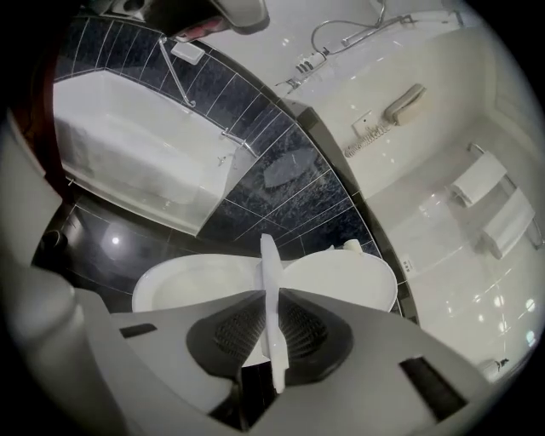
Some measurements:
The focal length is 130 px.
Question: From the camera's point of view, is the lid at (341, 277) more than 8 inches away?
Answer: Yes.

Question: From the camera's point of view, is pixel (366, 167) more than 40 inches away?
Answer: No.

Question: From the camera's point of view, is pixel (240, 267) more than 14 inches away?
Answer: Yes.

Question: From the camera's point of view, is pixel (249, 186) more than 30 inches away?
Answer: No.

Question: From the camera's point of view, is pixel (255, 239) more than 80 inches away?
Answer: No.

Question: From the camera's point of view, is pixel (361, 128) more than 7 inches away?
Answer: Yes.

